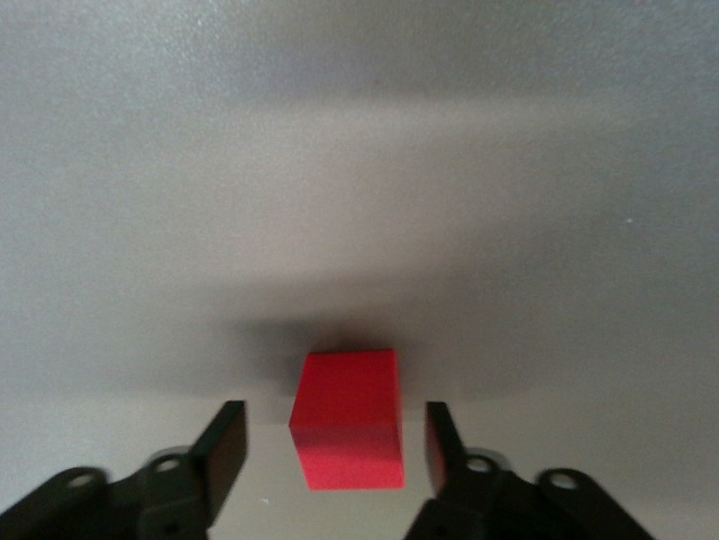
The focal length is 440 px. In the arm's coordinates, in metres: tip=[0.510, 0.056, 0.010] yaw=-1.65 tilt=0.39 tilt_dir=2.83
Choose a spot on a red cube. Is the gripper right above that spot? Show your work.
Red cube: pixel (349, 419)
Going straight down, the gripper lands at: (335, 439)
Error right in the image ≈ 0.008 m
Error up in the image ≈ 0.029 m
Image right, in the arm's axes = (cos(yaw), sin(yaw)) = (cos(-1.65), sin(-1.65)) = (-0.079, -0.997)
Image up, in the arm's axes = (-sin(yaw), cos(yaw)) = (0.997, -0.079)
Move = error right × image right + error up × image up = 0.008 × (-0.079, -0.997) + 0.029 × (0.997, -0.079) = (0.028, -0.010) m
Goal = tip + move = (0.510, 0.056) + (0.028, -0.010) = (0.538, 0.046) m
Distance to move = √(0.028² + (-0.010)²) = 0.030 m
Lined up (within 0.02 m)? 0.030 ≥ 0.02, so no
